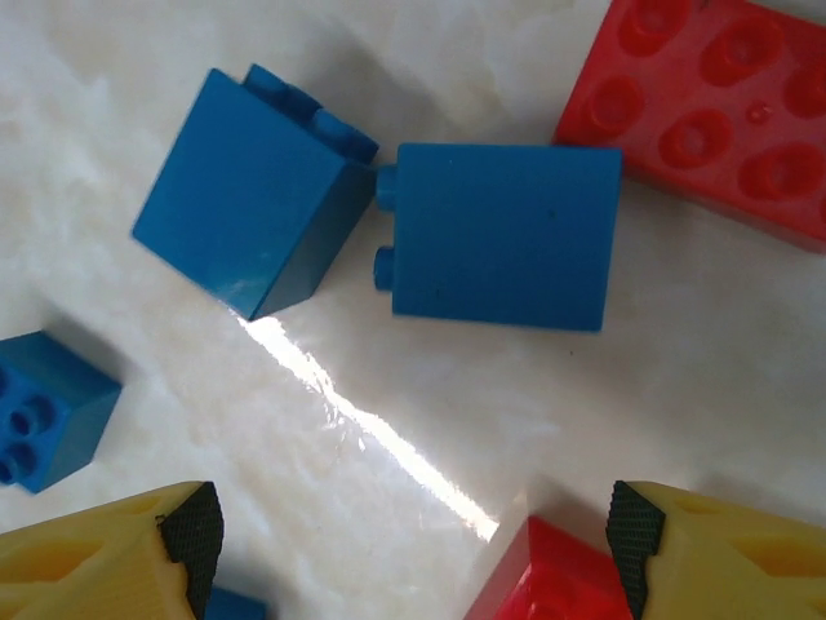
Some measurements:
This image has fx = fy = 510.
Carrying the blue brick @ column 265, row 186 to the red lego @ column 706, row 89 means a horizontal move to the right in the frame.
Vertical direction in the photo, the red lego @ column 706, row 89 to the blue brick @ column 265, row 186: down.
